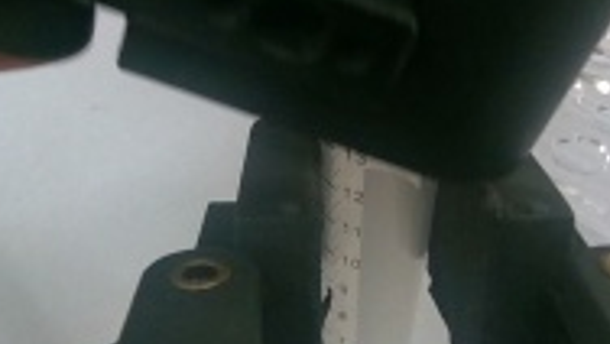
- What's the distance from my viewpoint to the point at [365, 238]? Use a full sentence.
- The point at [365, 238] sits 4.0 in from the camera.
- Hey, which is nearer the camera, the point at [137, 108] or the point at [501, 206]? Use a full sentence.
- The nearer to the camera, of the point at [137, 108] and the point at [501, 206], is the point at [501, 206].
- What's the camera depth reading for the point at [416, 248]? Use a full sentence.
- Along the camera's viewing axis, the point at [416, 248] is 4.1 in out.
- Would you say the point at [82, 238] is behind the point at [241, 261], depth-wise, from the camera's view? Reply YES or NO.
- YES.
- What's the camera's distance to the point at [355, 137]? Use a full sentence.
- The point at [355, 137] sits 2.5 in from the camera.
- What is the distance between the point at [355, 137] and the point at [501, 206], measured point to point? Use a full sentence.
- A straight line from the point at [355, 137] to the point at [501, 206] would be 1.1 in long.
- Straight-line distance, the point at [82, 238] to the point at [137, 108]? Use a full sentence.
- In the real scene, the point at [82, 238] and the point at [137, 108] are separated by 2.9 in, point to point.
